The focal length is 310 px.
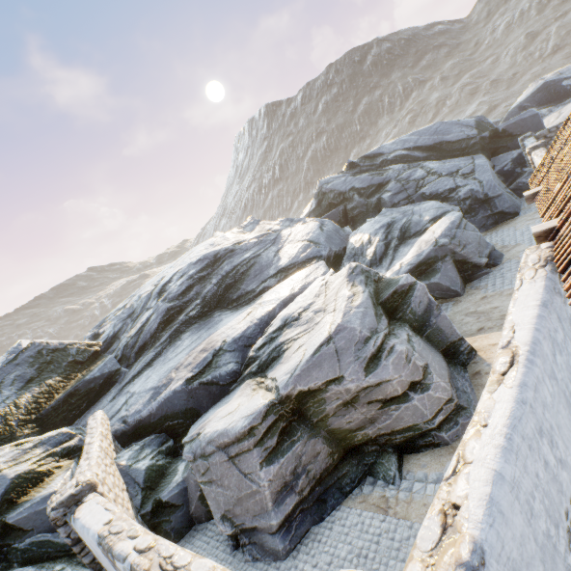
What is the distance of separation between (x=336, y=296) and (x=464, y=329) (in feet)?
14.7

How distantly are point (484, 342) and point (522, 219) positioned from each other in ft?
34.1

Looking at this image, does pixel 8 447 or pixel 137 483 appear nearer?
pixel 137 483

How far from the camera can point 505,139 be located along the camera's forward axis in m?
19.3

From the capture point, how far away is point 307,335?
780 cm

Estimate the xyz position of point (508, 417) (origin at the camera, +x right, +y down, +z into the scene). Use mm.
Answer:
(1949, 1146, 2674)

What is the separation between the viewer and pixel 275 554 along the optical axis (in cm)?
601

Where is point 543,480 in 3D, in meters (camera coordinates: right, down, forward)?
(2.24, 1.69, 2.66)

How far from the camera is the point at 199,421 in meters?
9.09

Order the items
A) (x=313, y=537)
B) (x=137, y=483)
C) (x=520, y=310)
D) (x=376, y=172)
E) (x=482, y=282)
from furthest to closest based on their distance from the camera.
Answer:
(x=376, y=172), (x=482, y=282), (x=137, y=483), (x=313, y=537), (x=520, y=310)

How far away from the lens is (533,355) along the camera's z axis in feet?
10.6

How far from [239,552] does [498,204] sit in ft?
59.9

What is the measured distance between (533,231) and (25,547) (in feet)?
39.3

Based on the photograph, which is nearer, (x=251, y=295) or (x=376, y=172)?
(x=251, y=295)

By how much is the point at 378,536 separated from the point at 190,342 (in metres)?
9.56

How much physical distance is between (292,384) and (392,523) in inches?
114

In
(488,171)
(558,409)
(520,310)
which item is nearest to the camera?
(558,409)

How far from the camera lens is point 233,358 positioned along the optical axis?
10113 mm

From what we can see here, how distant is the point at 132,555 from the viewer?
3666 mm

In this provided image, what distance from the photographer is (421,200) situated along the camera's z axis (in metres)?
17.7

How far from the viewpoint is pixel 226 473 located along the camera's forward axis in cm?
665

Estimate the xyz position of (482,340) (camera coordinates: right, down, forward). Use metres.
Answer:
(5.47, 1.53, 8.46)

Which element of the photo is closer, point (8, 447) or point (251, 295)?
point (8, 447)
